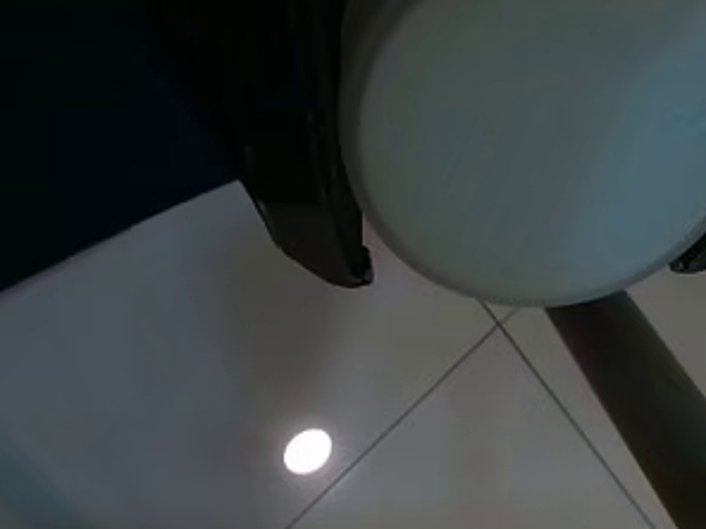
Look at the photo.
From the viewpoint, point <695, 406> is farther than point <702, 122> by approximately 40.3 cm.
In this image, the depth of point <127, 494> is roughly 90.7 cm.
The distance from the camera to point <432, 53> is 7.2 cm.
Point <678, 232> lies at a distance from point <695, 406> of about 43.0 cm.
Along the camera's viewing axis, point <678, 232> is 8.3 cm out.
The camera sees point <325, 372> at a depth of 95.0 cm.
